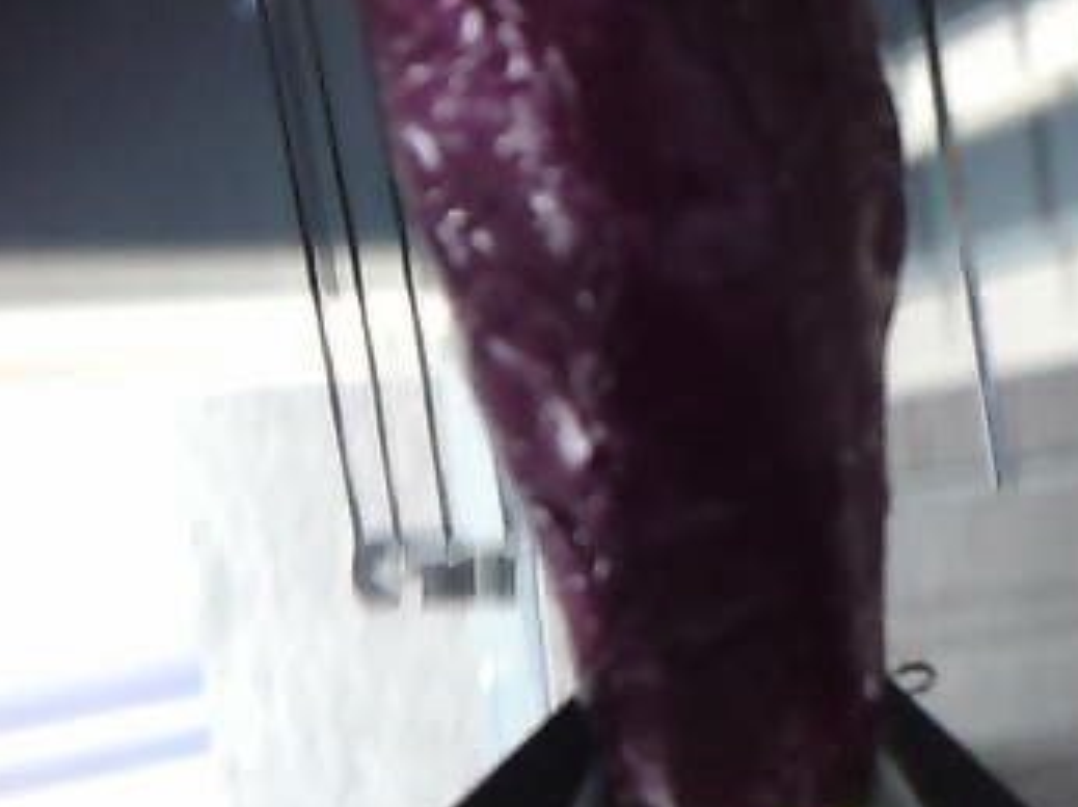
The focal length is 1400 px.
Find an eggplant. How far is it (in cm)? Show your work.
Pixel: (630, 325)
Edges: (450, 296), (897, 151)
Span in pixels = sqrt((897 - 450)^2 + (296 - 151)^2) = 470 px
Actual span: about 3.3 cm
Depth = focal length * actual span / span in pixels = 1400 * 3.3 / 470 = 9.8 cm
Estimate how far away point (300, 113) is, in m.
0.323
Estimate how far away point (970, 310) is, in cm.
24.2
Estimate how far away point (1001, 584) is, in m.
0.264
